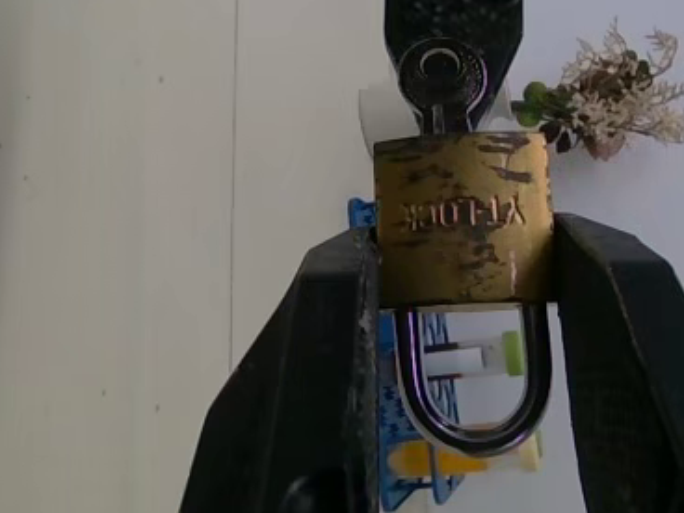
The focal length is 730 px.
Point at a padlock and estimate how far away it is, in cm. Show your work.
Pixel: (461, 220)
Opposite edges: (377, 221), (552, 215)
Span in the image = √((552 - 377)² + (221 - 215)²) = 175 px
True span ≈ 2.4 cm
Distance from the camera = focal length · true span / span in the image = 730 · 2.4 / 175 = 10.0 cm
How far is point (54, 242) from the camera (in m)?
0.233
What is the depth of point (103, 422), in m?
0.242
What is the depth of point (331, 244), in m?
0.095
